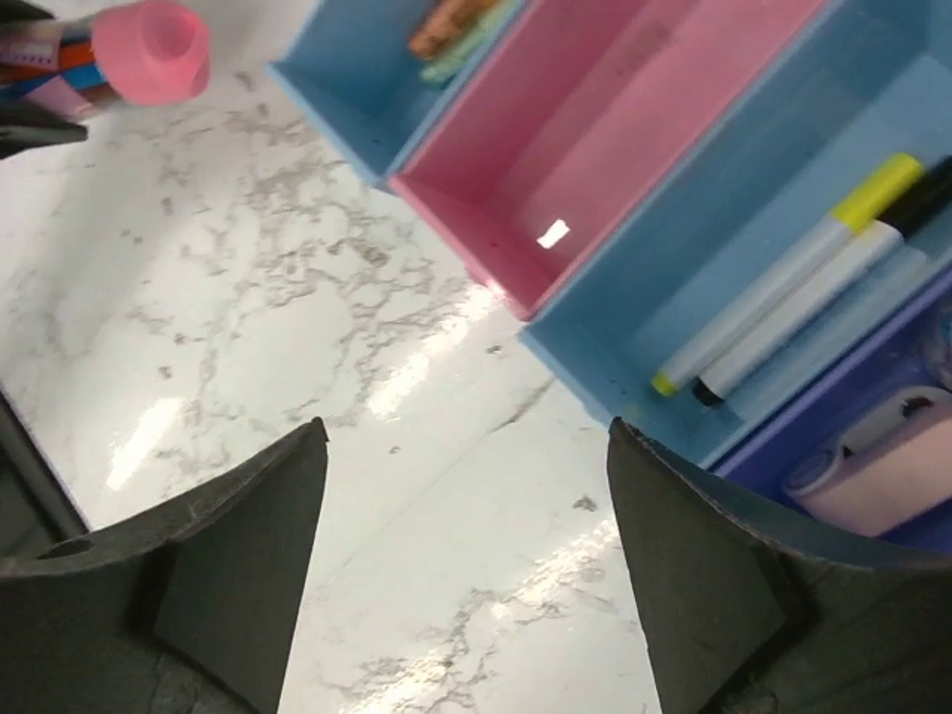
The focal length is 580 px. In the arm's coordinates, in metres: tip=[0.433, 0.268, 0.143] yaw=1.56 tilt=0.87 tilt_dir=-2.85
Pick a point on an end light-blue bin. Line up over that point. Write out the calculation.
End light-blue bin: at (357, 75)
Spot straight below the gripper: (563, 389)
Error right in the picture ≈ -0.087 m
Error up in the picture ≈ 0.144 m
Picture right, in the arm's axes = (cos(yaw), sin(yaw)) = (cos(1.56), sin(1.56)) = (0.011, 1.000)
Picture up, in the arm's axes = (-sin(yaw), cos(yaw)) = (-1.000, 0.011)
Move = error right * picture right + error up * picture up = -0.087 * (0.011, 1.000) + 0.144 * (-1.000, 0.011) = (-0.145, -0.085) m
Goal = tip + move = (0.433, 0.268) + (-0.145, -0.085) = (0.288, 0.183) m
Length of the move = sqrt((-0.145)^2 + (-0.085)^2) = 0.168 m
Lined up to begin with (within 0.02 m)? 0.168 >= 0.02, so no
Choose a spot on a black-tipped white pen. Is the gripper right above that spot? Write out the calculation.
Black-tipped white pen: at (811, 313)
Spot straight below the gripper: (563, 389)
Error right in the picture ≈ 0.100 m
Error up in the picture ≈ 0.034 m
Picture right, in the arm's axes = (cos(yaw), sin(yaw)) = (cos(1.56), sin(1.56)) = (0.011, 1.000)
Picture up, in the arm's axes = (-sin(yaw), cos(yaw)) = (-1.000, 0.011)
Move = error right * picture right + error up * picture up = 0.100 * (0.011, 1.000) + 0.034 * (-1.000, 0.011) = (-0.033, 0.100) m
Goal = tip + move = (0.433, 0.268) + (-0.033, 0.100) = (0.400, 0.368) m
Length of the move = sqrt((-0.033)^2 + 0.100^2) = 0.105 m
Lined up (within 0.02 m)? 0.105 >= 0.02, so no
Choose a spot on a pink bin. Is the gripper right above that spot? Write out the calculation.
Pink bin: at (655, 119)
Spot straight below the gripper: (563, 389)
Error right in the picture ≈ 0.042 m
Error up in the picture ≈ 0.116 m
Picture right, in the arm's axes = (cos(yaw), sin(yaw)) = (cos(1.56), sin(1.56)) = (0.011, 1.000)
Picture up, in the arm's axes = (-sin(yaw), cos(yaw)) = (-1.000, 0.011)
Move = error right * picture right + error up * picture up = 0.042 * (0.011, 1.000) + 0.116 * (-1.000, 0.011) = (-0.116, 0.043) m
Goal = tip + move = (0.433, 0.268) + (-0.116, 0.043) = (0.317, 0.311) m
Length of the move = sqrt((-0.116)^2 + 0.043^2) = 0.124 m
Lined up (within 0.02 m)? 0.124 >= 0.02, so no
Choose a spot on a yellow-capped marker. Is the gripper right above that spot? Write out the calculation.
Yellow-capped marker: at (789, 278)
Spot straight below the gripper: (563, 389)
Error right in the picture ≈ 0.091 m
Error up in the picture ≈ 0.047 m
Picture right, in the arm's axes = (cos(yaw), sin(yaw)) = (cos(1.56), sin(1.56)) = (0.011, 1.000)
Picture up, in the arm's axes = (-sin(yaw), cos(yaw)) = (-1.000, 0.011)
Move = error right * picture right + error up * picture up = 0.091 * (0.011, 1.000) + 0.047 * (-1.000, 0.011) = (-0.046, 0.092) m
Goal = tip + move = (0.433, 0.268) + (-0.046, 0.092) = (0.387, 0.360) m
Length of the move = sqrt((-0.046)^2 + 0.092^2) = 0.103 m
Lined up (within 0.02 m)? 0.103 >= 0.02, so no
